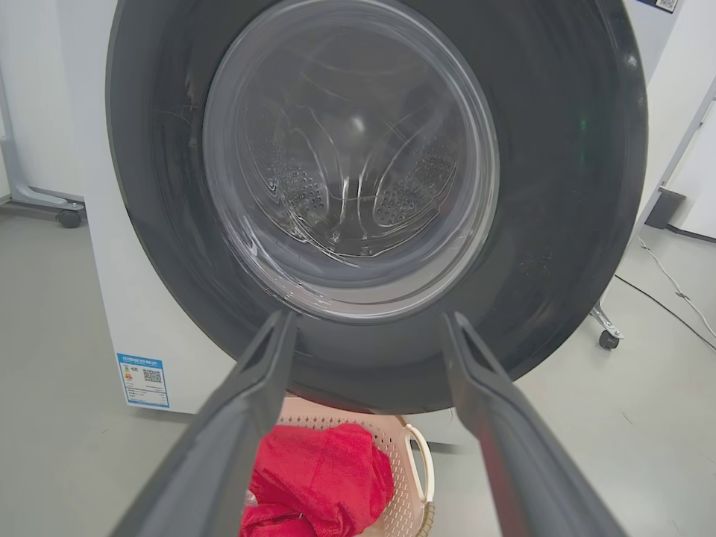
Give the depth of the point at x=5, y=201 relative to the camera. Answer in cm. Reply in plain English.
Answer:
Its depth is about 98.6cm.
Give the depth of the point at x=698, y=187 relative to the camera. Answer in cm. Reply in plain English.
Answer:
Its depth is about 241.2cm.
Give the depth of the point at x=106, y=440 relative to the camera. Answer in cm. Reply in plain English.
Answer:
Its depth is about 50.8cm.
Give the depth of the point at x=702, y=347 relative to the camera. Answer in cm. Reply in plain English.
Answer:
Its depth is about 126.5cm.
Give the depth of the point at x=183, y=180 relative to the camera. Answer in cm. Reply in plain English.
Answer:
Its depth is about 39.7cm.
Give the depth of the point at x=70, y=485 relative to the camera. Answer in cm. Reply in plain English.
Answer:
Its depth is about 44.4cm.
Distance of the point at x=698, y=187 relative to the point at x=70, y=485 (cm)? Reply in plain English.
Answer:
They're about 353.6cm apart.
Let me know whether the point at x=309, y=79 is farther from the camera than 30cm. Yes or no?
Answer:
Yes.
